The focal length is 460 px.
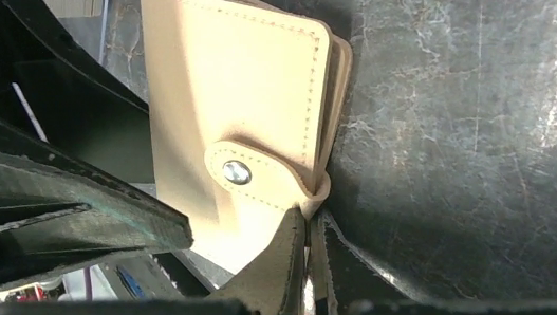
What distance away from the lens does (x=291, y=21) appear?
0.122 meters

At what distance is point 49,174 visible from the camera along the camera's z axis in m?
0.149

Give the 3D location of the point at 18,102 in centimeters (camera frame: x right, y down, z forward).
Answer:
(-10.9, -2.3, 20.1)

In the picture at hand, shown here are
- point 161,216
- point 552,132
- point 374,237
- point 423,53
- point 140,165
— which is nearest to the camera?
point 552,132

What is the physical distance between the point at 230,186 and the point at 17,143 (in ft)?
0.220

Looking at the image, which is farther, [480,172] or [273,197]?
[273,197]

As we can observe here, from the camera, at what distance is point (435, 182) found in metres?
0.110

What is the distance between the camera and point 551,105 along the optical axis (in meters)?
0.083

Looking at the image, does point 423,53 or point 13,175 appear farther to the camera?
point 13,175

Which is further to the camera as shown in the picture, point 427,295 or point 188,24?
point 188,24

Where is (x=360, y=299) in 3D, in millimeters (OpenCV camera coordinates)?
(14, 24, 76)

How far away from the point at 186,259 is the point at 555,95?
10.04 inches

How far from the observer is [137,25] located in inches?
10.08

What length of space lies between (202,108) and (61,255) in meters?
0.077

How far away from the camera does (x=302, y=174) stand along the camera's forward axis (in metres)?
0.139

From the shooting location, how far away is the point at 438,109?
10.4cm

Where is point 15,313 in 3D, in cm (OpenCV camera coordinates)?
(-1.9, 1.2, 3.5)

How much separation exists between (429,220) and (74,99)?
5.87 inches

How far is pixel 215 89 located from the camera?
14.8 cm

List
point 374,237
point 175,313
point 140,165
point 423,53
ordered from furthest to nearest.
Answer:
1. point 140,165
2. point 374,237
3. point 423,53
4. point 175,313

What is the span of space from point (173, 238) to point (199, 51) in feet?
0.214

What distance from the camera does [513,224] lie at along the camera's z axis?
9.5 centimetres

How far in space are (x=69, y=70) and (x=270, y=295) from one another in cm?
14.6
